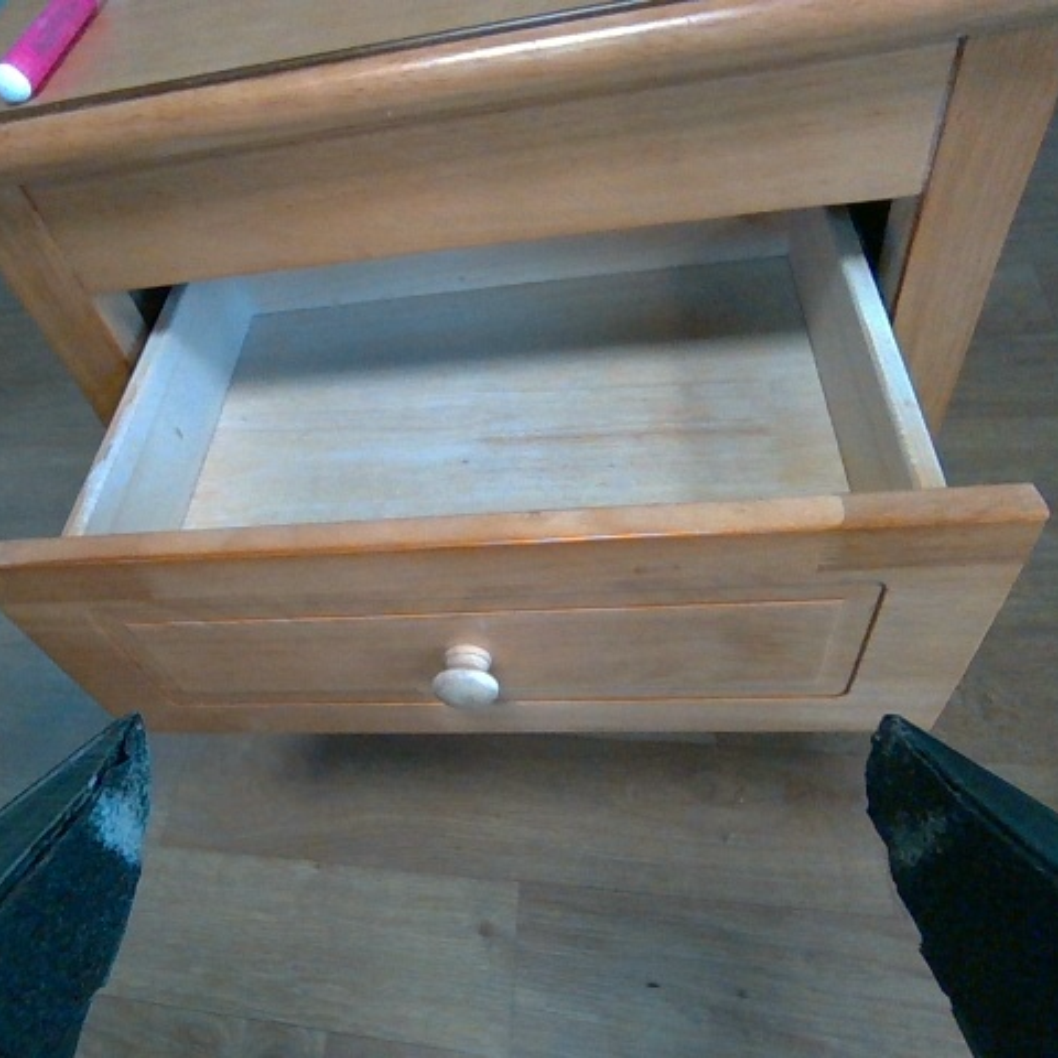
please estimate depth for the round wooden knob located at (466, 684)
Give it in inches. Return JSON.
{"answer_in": 12.9}
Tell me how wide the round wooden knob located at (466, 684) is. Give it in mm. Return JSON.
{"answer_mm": 22}
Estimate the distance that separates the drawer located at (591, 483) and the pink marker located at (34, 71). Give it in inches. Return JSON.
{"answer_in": 11.9}
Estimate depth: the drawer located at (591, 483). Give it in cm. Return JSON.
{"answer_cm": 42.9}
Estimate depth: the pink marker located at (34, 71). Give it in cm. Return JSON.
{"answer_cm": 35.9}
